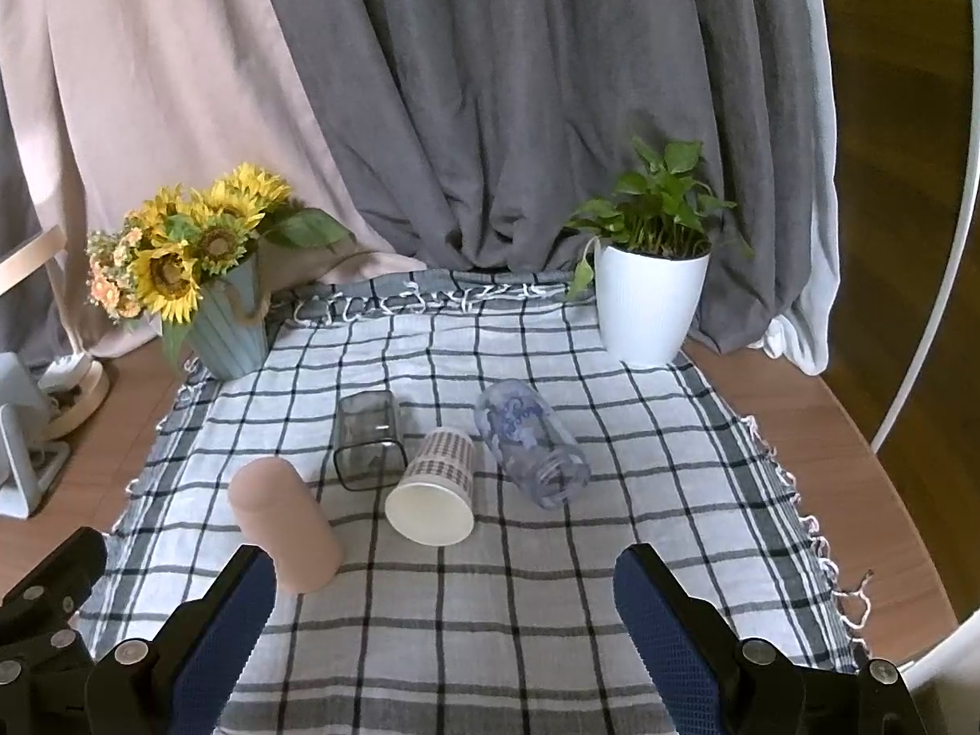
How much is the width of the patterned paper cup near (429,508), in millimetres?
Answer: It's about 60 millimetres across.
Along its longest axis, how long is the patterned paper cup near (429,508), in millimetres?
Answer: Probably 99 millimetres.
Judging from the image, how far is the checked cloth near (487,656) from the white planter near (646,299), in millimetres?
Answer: 401 millimetres or so.
